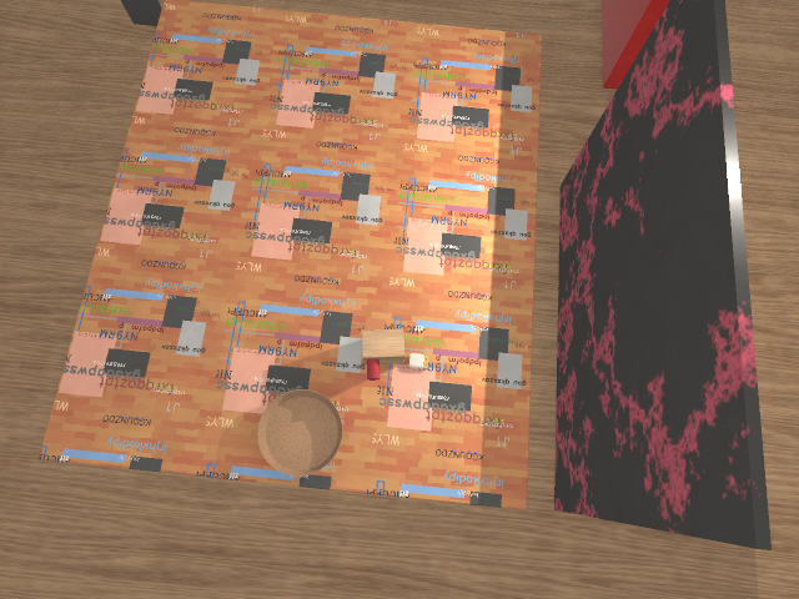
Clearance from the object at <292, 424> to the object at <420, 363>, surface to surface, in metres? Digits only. 0.152
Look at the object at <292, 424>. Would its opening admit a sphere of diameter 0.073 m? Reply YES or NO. YES
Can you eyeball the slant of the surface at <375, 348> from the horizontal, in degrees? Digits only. 0
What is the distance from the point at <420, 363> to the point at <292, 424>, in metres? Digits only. 0.254
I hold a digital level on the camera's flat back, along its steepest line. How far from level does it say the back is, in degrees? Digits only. 17
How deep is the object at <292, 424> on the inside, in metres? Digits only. 0.022
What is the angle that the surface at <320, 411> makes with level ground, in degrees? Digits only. 1
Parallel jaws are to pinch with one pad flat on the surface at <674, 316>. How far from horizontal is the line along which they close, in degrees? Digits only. 0
